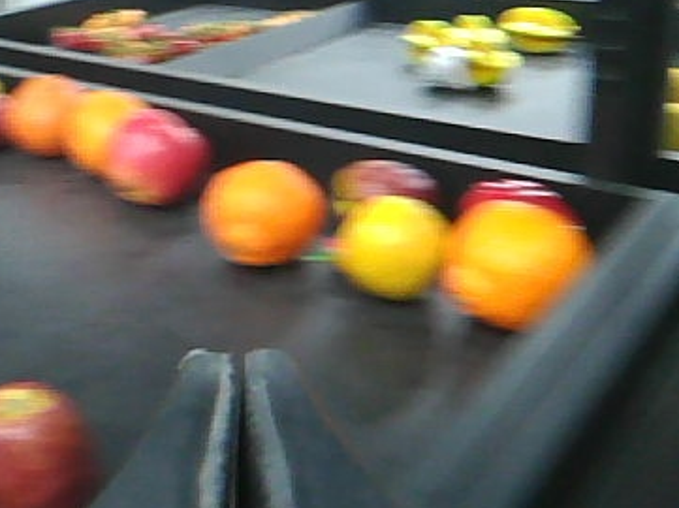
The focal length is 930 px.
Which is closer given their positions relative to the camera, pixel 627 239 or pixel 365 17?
pixel 627 239

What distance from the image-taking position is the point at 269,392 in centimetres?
10.5

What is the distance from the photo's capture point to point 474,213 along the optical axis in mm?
771

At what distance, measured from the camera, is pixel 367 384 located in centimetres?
65.4

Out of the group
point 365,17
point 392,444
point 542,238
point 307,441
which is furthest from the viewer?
point 365,17

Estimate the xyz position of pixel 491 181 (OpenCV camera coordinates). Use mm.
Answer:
(136, -66, 863)

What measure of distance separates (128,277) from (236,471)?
27.67 inches

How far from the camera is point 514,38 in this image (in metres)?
1.509

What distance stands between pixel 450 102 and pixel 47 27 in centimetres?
76.3

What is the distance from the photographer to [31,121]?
1015 millimetres

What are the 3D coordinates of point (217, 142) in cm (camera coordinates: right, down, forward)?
(-13.5, -12.3, 101.0)

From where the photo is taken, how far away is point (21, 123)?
1.019 meters

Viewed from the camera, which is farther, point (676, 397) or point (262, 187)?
point (262, 187)

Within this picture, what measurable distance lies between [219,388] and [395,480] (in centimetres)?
47.4

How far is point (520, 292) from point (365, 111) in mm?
394

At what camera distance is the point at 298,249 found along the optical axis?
2.605 feet

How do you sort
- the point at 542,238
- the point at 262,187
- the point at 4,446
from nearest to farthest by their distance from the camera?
the point at 4,446 → the point at 542,238 → the point at 262,187

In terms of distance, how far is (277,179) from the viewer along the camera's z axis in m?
0.782

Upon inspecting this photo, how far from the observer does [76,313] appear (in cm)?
72.4

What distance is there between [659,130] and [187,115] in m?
0.481

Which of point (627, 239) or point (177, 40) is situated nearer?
point (627, 239)

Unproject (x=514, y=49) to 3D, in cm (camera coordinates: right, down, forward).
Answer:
(28.1, -33.2, 153.6)

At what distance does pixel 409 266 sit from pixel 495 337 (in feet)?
0.268
